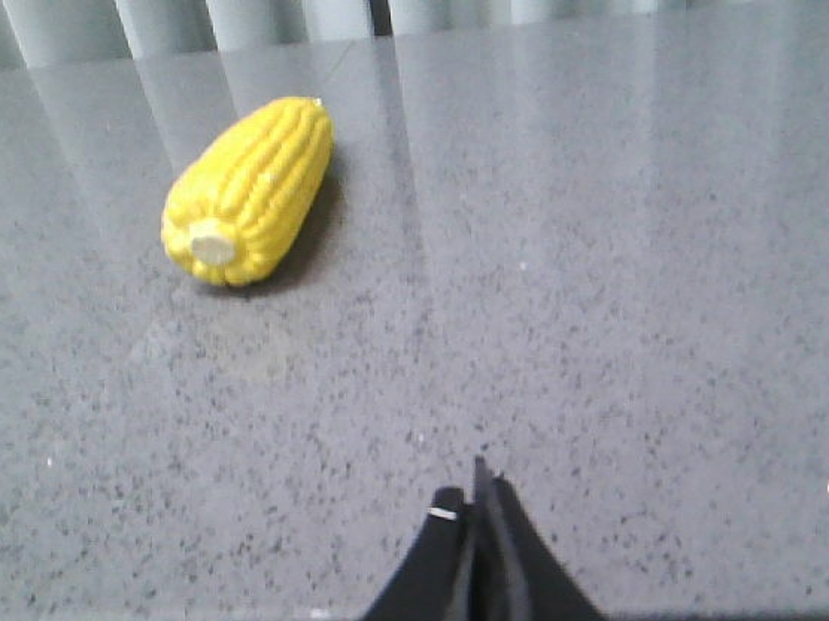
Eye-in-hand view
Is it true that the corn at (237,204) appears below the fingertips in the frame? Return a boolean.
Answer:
False
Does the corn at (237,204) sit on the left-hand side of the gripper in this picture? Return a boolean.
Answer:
True
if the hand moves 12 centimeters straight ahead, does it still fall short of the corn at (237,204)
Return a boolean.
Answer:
True
